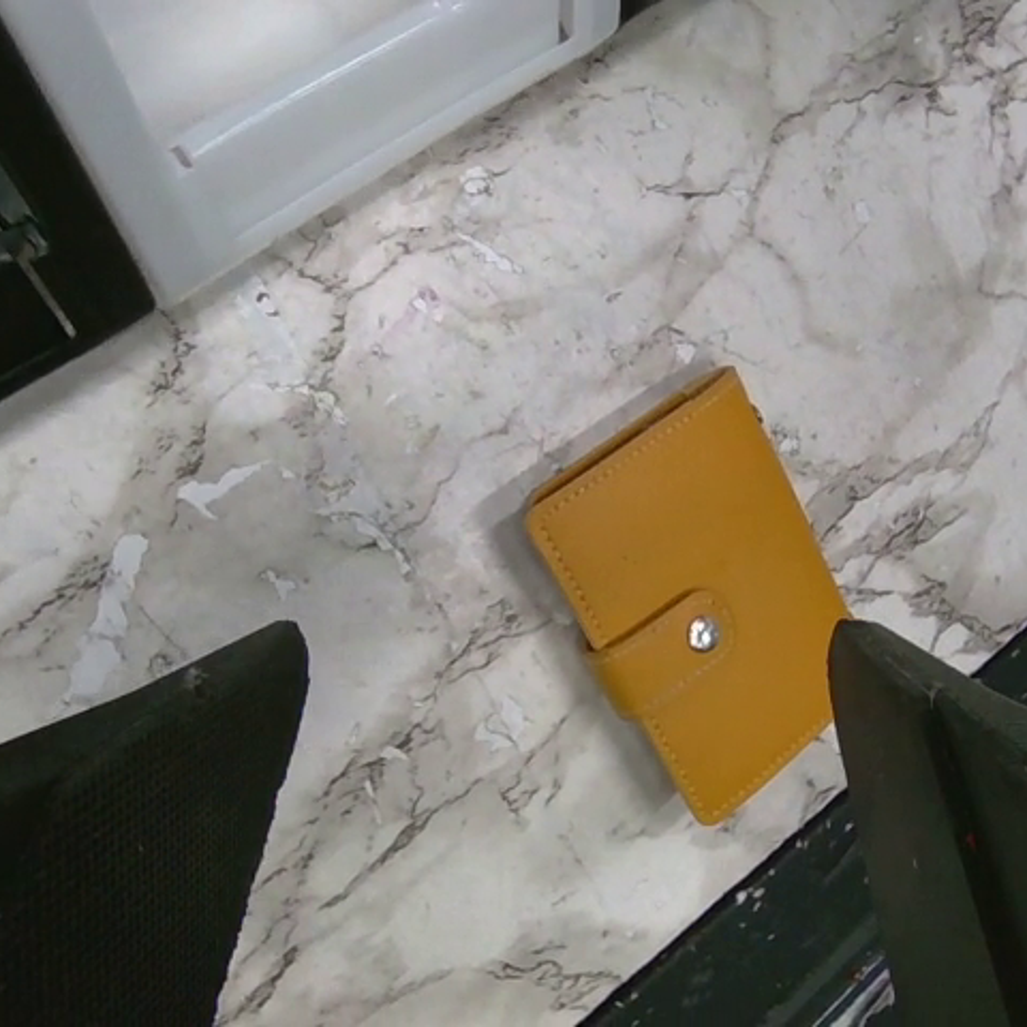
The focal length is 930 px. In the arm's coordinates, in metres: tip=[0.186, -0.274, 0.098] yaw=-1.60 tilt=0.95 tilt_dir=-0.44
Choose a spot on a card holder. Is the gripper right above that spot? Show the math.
Card holder: pixel (668, 529)
Spot straight below the gripper: (398, 590)
Offset right in the image ≈ 0.069 m
Offset up in the image ≈ 0.014 m
Image right, in the arm's axes = (cos(yaw), sin(yaw)) = (cos(-1.60), sin(-1.60)) = (-0.029, -1.000)
Image up, in the arm's axes = (-sin(yaw), cos(yaw)) = (1.000, -0.029)
Move = offset right × image right + offset up × image up = 0.069 × (-0.029, -1.000) + 0.014 × (1.000, -0.029) = (0.012, -0.069) m
New position = tip + move = (0.186, -0.274) + (0.012, -0.069) = (0.198, -0.343) m
Distance to move = √(0.012² + (-0.069)²) = 0.070 m
Lined up (within 0.02 m)? 0.070 ≥ 0.02, so no
